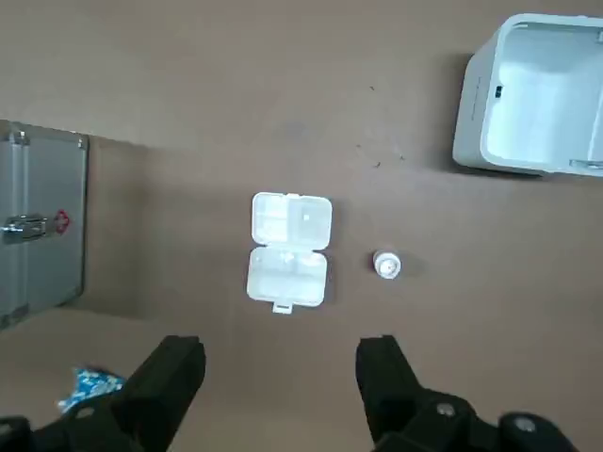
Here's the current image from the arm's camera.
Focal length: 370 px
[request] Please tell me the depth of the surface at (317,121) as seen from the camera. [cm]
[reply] Estimated at 50.2 cm.
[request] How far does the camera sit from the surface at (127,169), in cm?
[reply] Its depth is about 53.6 cm.
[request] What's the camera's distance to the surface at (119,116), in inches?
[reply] It's 20.7 in away.
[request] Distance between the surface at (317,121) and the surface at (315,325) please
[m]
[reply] roughly 0.294 m
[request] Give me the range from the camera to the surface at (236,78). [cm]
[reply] Close to 50.4 cm.
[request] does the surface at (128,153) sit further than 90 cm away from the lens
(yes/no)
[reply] no
